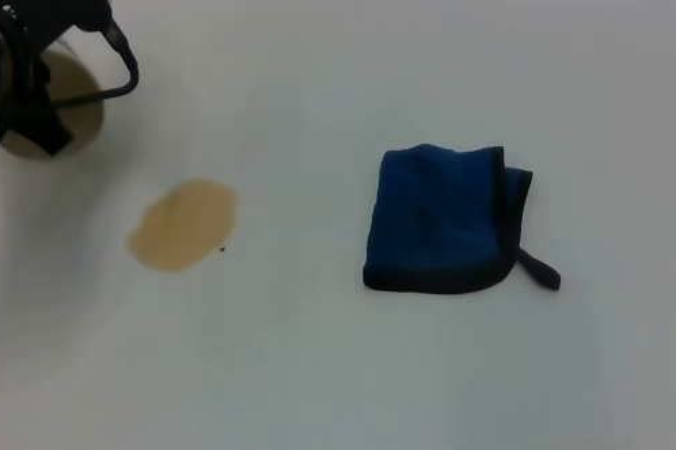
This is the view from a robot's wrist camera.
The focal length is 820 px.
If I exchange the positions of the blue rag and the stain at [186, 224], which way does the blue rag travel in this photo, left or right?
left
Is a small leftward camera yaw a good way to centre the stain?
yes
